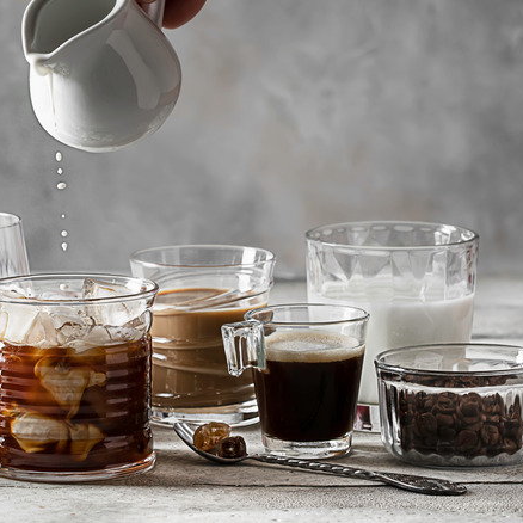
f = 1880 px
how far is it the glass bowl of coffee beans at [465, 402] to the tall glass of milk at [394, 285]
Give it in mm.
96 millimetres
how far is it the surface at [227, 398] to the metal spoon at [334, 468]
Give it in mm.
109 millimetres
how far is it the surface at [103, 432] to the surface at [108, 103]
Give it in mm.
158 millimetres
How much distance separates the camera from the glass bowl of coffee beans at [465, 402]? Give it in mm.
904 millimetres
